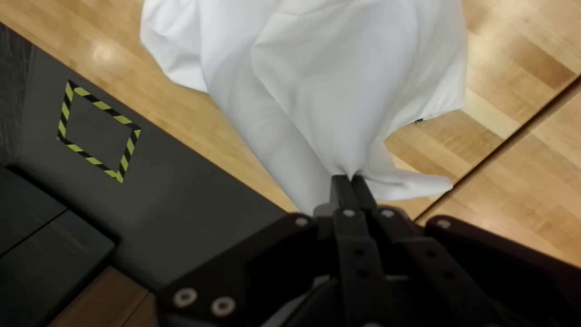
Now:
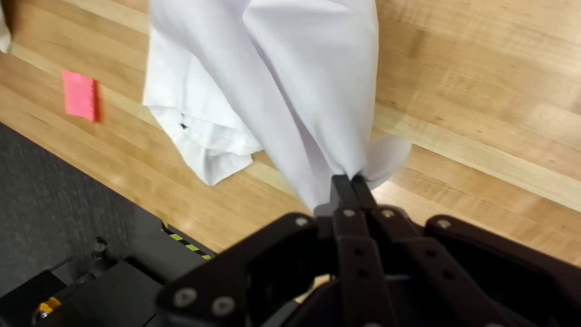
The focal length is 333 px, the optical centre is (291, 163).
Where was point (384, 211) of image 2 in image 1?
on the gripper
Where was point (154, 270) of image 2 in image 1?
[42, 182]
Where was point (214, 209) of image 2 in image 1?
[159, 83]
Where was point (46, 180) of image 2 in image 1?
out of view
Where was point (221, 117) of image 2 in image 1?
out of view
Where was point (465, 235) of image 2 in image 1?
on the gripper
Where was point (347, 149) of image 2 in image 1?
moved
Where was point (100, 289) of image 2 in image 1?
out of view
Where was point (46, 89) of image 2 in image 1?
out of view
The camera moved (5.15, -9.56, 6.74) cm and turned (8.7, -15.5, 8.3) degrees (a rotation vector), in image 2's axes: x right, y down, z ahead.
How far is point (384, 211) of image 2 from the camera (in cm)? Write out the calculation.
Match in image 1: it moves with the camera, so can't triangulate
Depth ≈ 12.8 cm
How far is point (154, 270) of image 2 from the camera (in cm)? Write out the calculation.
Match in image 1: (42, 182)
Lens distortion: small
Without the rotation = (42, 182) rotated by (-8.7, 15.5, -8.3) degrees = (165, 253)
Parallax in y = 253 - 270 = -17 px
Pixels from centre = 253 - 163 = 90 px
Depth = (focal length · move down - pixels from centre · move ahead) / parallax = (333 · (-9.56) - 90 · 6.74) / (-17) = (-3183.48 - 606.6) / (-17) = -3790.08 / (-17) = 222.9 cm
